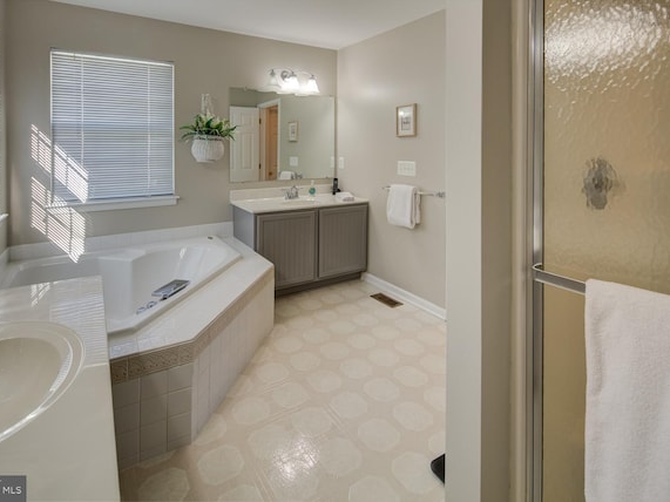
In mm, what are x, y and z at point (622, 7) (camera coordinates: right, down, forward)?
(642, -545, 950)

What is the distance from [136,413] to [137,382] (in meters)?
0.14

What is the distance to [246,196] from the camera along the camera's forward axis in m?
4.03

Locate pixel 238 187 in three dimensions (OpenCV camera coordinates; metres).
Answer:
(-0.94, -0.62, 3.99)

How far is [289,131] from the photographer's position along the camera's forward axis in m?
4.22

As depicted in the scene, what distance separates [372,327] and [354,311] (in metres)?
0.36

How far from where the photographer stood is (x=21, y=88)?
2.87 meters

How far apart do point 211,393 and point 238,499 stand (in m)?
0.61

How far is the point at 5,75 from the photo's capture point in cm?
277

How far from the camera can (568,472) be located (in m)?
1.14

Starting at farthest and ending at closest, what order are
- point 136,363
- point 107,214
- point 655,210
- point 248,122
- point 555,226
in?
point 248,122, point 107,214, point 136,363, point 555,226, point 655,210

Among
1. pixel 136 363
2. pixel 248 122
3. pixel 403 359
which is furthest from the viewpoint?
pixel 248 122

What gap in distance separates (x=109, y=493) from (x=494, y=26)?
1369 millimetres

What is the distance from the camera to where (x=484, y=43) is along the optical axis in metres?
1.13

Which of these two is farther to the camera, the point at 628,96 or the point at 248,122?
the point at 248,122

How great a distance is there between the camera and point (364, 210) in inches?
166

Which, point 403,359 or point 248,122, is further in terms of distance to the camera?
point 248,122

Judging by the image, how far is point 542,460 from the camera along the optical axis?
1.22 m

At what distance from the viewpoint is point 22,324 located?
122 centimetres

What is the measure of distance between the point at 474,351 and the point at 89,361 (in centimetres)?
105

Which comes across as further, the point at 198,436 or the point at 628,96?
the point at 198,436

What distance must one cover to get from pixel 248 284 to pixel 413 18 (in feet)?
8.36

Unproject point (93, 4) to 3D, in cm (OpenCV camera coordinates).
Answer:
(-179, -183, 301)
